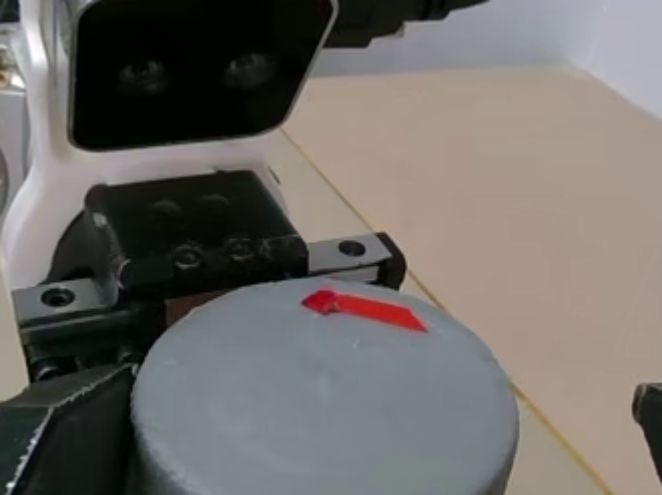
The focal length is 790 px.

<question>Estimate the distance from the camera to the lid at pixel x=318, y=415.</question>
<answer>about 9.4 cm</answer>
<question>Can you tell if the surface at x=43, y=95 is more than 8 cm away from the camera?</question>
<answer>yes</answer>
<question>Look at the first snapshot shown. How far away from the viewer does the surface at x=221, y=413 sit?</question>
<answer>about 9.3 cm</answer>
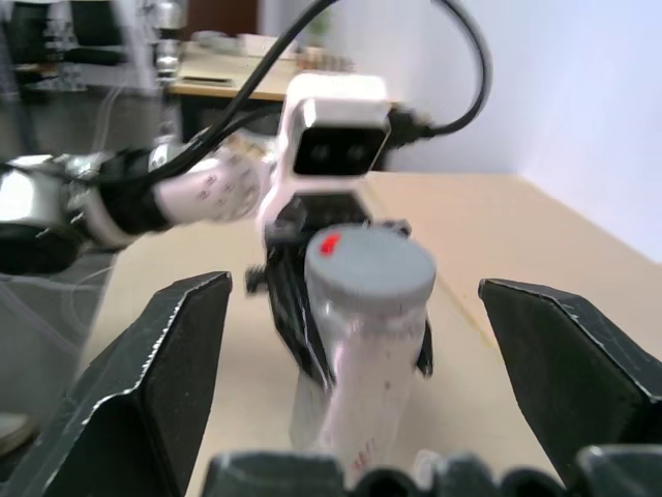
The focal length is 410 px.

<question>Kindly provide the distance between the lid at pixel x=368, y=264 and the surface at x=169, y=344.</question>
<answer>about 10.2 cm</answer>
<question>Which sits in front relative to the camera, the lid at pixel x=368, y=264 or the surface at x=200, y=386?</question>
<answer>the surface at x=200, y=386</answer>
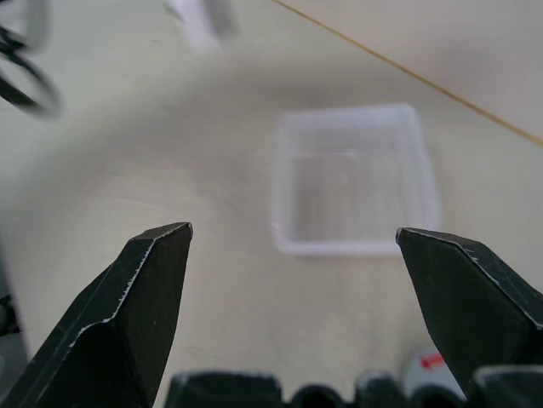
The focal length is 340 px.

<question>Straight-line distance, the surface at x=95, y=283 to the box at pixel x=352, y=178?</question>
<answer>about 22.9 cm</answer>
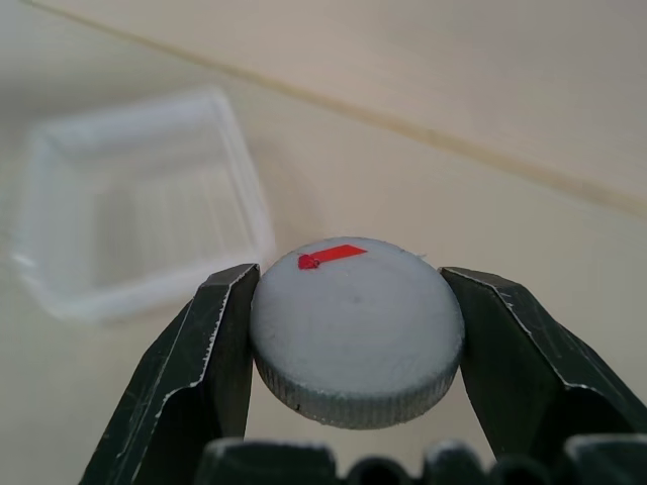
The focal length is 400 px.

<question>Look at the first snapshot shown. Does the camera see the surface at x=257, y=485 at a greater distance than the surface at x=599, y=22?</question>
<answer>no</answer>
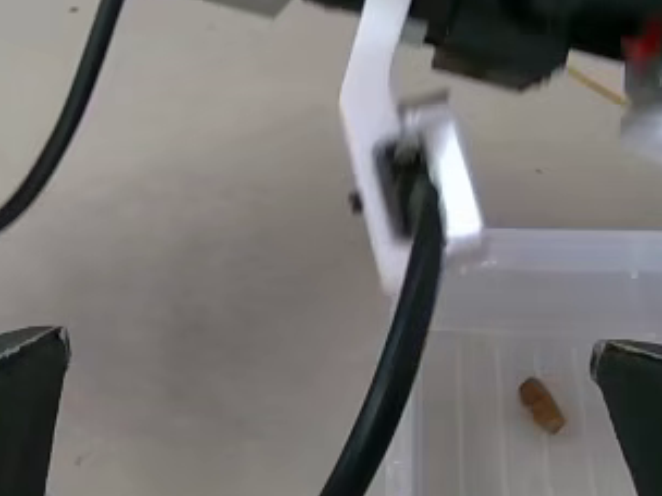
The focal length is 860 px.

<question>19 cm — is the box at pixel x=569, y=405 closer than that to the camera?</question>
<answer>no</answer>
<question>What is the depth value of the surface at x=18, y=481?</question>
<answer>about 8.1 cm</answer>
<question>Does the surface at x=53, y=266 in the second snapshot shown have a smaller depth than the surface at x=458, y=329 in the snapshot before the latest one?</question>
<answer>no</answer>
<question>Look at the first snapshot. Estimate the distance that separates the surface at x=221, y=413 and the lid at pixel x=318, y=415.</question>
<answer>about 1.2 cm</answer>
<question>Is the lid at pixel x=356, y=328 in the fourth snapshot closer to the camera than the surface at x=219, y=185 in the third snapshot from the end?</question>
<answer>yes</answer>
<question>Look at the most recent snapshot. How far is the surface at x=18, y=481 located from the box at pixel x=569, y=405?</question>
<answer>about 22.7 cm</answer>
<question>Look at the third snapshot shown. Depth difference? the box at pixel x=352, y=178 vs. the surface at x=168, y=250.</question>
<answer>about 18.4 cm</answer>
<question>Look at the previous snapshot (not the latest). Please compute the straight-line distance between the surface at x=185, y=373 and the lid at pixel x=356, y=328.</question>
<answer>about 3.6 cm</answer>
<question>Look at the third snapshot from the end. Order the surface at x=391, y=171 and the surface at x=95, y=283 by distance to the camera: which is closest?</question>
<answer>the surface at x=95, y=283</answer>
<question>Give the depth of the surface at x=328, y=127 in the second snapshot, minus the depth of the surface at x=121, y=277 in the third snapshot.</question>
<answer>11.9 cm</answer>
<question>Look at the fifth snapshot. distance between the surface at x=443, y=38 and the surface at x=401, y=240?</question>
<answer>about 5.1 cm</answer>
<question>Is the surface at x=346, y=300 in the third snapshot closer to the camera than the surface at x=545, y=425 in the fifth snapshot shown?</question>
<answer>yes</answer>
